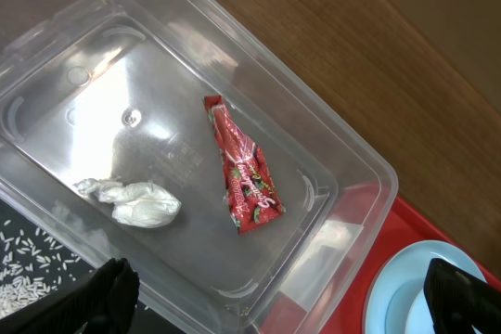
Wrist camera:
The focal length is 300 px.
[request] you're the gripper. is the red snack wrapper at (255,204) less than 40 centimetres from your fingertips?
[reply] Yes
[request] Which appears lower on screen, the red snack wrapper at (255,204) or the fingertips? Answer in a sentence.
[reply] In the picture, the fingertips appear lower than the red snack wrapper at (255,204).
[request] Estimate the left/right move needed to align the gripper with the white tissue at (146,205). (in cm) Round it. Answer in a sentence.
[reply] Centering the tool tip on the white tissue at (146,205) calls for a sideways translation of 11 centimetres to the left.
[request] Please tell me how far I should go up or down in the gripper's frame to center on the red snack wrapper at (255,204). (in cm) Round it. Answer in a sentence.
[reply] The up/down offset of the red snack wrapper at (255,204) from the tool axis, in gripper coordinates, is 9 centimetres down.
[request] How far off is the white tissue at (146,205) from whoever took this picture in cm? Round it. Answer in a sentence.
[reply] Measured from the camera, the white tissue at (146,205) is 25 centimetres away.
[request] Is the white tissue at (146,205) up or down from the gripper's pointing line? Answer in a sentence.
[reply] To aim directly at the white tissue at (146,205), the end effector must shift, in its own frame, down.
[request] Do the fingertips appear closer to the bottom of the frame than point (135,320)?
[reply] No.
